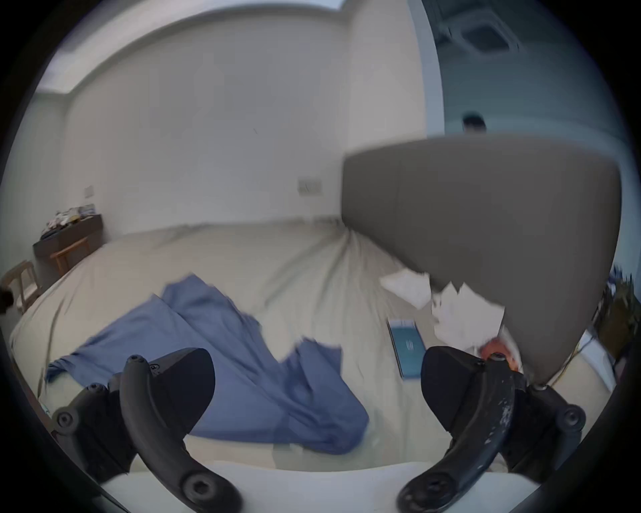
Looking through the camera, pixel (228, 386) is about 26.4 cm away.
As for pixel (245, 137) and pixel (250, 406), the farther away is pixel (245, 137).
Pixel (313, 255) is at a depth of 88.1 cm.
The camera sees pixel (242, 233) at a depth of 116.9 cm.
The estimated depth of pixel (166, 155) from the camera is 97.3 cm.
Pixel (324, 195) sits 140.5 cm from the camera.
